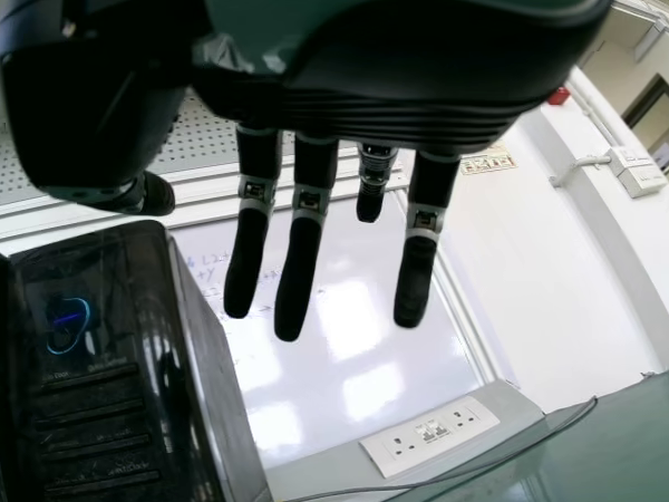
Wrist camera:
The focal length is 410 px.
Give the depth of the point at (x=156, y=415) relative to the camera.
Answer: 178 millimetres
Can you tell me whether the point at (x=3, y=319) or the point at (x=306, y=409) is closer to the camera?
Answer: the point at (x=3, y=319)
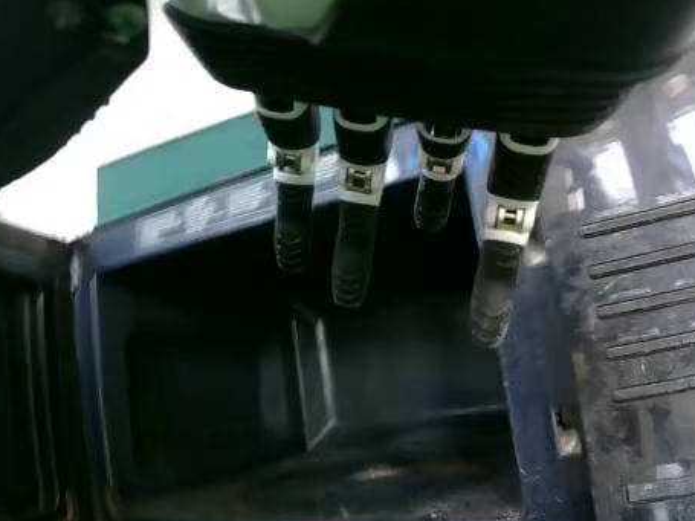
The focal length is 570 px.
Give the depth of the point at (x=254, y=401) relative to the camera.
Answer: 573 millimetres
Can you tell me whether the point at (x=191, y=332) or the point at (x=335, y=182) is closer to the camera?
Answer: the point at (x=335, y=182)
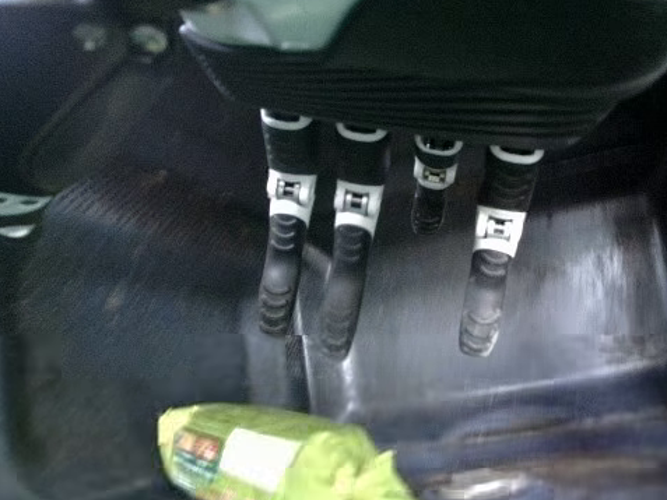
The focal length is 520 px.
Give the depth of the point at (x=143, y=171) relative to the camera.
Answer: 272 millimetres
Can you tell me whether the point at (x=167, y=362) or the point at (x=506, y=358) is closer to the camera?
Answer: the point at (x=167, y=362)
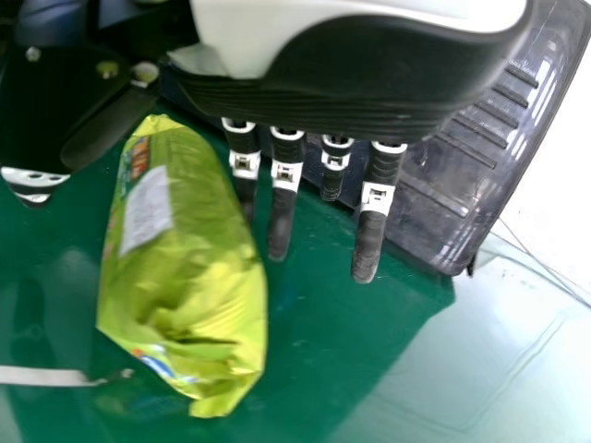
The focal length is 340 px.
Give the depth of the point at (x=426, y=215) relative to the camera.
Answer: 262 millimetres
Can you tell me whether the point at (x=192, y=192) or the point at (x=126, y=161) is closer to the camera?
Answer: the point at (x=192, y=192)
